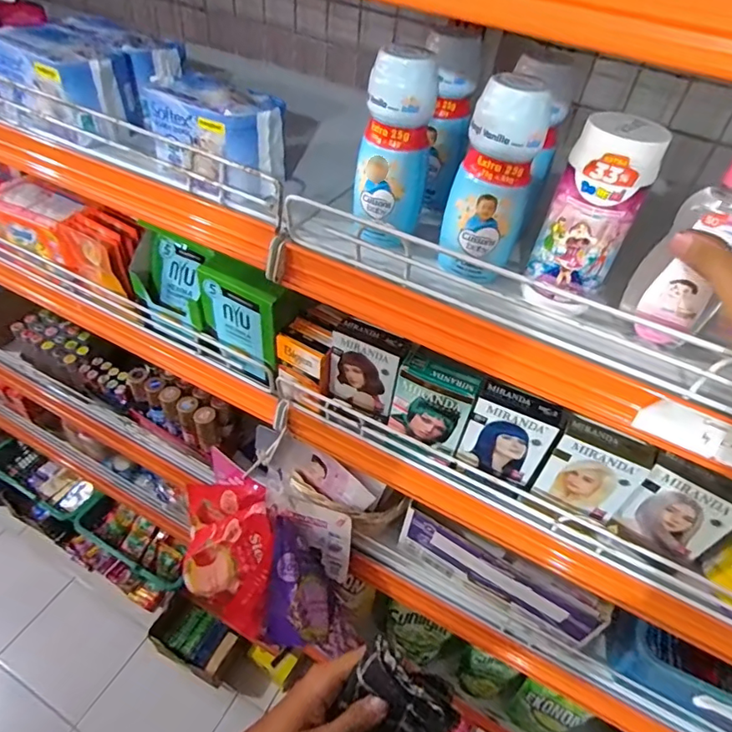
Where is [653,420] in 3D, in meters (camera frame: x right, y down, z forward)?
(0.187, 0.035, 0.327)

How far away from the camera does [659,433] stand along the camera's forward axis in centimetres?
32.9

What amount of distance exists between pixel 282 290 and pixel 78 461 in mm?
896

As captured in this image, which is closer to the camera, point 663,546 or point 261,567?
point 663,546

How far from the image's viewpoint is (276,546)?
1.872ft

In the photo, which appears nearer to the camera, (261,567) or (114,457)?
(261,567)

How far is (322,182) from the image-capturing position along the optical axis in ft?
1.552

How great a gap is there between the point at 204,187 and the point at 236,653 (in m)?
1.171

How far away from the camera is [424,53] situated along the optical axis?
318 millimetres

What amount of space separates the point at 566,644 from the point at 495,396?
33.1 centimetres

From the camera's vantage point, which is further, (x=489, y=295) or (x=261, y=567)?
(x=261, y=567)

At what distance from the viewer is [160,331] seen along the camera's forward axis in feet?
1.950

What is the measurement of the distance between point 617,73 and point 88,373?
855mm

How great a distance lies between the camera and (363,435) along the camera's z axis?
0.506 meters

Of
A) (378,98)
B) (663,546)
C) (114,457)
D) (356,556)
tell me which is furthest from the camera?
(114,457)

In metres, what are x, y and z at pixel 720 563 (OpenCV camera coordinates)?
(0.291, 0.162, 0.415)

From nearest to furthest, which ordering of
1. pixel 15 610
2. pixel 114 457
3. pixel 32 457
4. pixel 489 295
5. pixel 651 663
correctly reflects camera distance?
pixel 489 295 → pixel 651 663 → pixel 114 457 → pixel 32 457 → pixel 15 610

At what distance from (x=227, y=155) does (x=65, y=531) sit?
4.615ft

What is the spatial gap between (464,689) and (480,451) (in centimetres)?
57.3

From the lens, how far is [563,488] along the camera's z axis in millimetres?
429

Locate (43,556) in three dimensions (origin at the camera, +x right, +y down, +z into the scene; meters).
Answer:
(-0.959, 0.564, 1.500)

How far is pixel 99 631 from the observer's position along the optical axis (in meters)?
1.414

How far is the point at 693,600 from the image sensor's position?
16.77 inches
